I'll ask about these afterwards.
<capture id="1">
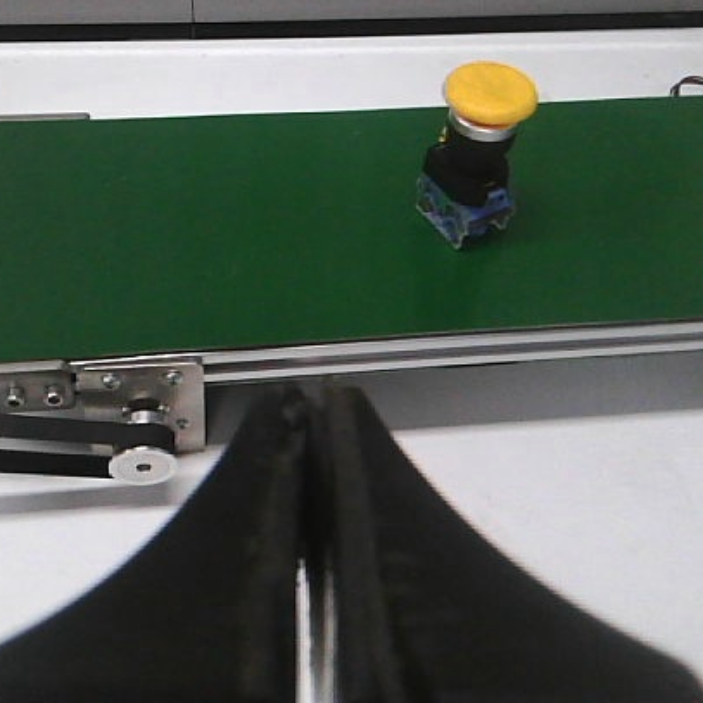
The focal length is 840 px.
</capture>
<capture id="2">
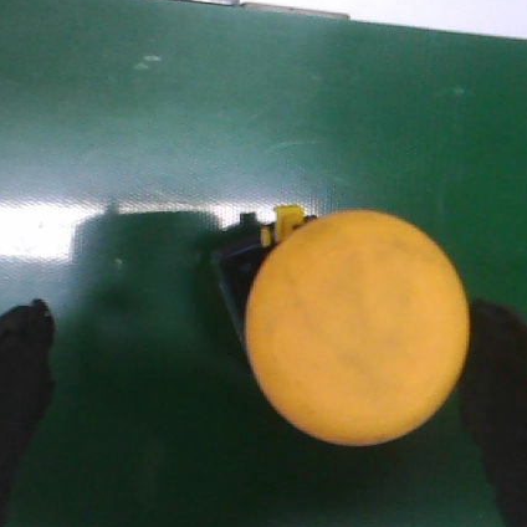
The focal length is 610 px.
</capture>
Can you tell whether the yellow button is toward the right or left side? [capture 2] right
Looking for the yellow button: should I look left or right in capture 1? right
